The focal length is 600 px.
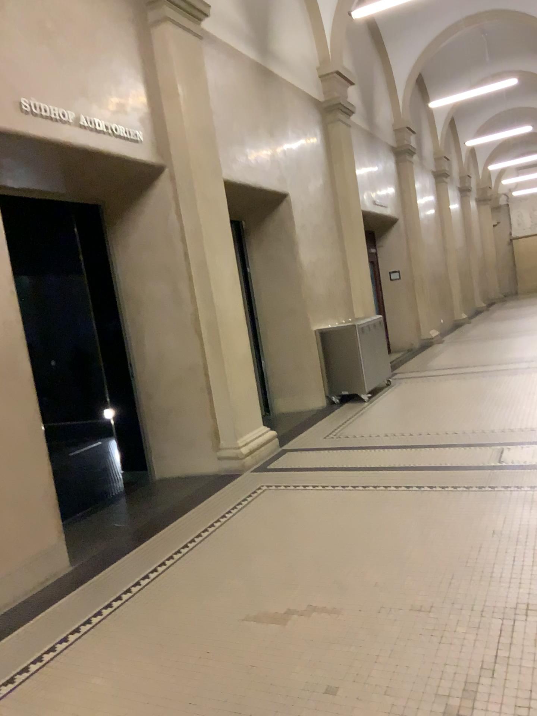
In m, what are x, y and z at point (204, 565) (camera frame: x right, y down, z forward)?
(-0.36, 1.23, 3.42)

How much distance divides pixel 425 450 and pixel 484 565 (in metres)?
1.94

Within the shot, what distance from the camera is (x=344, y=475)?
4668mm

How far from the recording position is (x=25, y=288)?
441 centimetres

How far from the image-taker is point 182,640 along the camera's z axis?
267 centimetres

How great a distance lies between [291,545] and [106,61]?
3824 mm

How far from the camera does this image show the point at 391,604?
106 inches

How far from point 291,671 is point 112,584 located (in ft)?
4.65

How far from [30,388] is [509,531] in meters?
2.86

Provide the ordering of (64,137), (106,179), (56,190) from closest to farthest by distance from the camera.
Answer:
1. (64,137)
2. (56,190)
3. (106,179)

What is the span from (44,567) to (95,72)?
349 centimetres

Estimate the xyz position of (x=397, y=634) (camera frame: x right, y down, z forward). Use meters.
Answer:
(0.53, 1.17, 2.45)

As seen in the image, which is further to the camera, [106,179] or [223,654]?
[106,179]

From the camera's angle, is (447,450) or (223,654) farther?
(447,450)

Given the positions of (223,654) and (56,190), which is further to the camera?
(56,190)

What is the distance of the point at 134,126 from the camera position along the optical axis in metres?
4.85

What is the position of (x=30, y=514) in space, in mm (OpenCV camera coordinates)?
(-1393, 969, 3514)

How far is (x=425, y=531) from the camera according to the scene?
3398mm

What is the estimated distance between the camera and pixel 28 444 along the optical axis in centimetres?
353

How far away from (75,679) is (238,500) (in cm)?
205

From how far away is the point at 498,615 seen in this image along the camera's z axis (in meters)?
2.47

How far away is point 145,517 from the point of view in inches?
174

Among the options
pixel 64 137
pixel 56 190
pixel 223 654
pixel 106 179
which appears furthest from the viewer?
pixel 106 179
